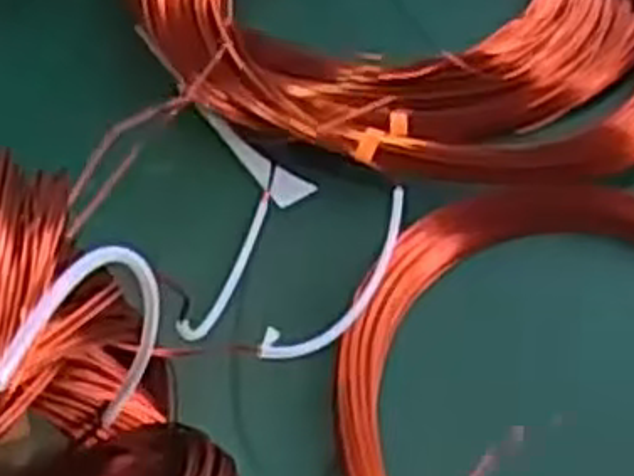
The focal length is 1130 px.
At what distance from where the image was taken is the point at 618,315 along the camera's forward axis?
388 millimetres

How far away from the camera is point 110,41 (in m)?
0.487

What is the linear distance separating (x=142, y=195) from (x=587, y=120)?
0.568 ft

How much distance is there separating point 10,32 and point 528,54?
22.3 centimetres

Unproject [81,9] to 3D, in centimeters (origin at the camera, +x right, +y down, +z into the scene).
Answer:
(-10.4, -10.1, 50.0)

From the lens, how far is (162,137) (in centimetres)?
43.2

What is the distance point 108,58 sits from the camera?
0.480 metres

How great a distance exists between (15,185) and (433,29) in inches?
13.23

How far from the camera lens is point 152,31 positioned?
0.464 m

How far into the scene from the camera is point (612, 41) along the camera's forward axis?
1.501 feet

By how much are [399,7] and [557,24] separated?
0.087 meters

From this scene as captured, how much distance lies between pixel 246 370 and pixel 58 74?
170 millimetres

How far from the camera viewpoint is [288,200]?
16.81 inches

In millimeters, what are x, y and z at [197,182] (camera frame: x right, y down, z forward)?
(-45, -21, 427)

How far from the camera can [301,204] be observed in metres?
0.426

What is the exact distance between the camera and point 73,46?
0.487 meters

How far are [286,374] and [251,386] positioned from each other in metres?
0.013

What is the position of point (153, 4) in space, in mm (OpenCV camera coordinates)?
(-67, -95, 463)
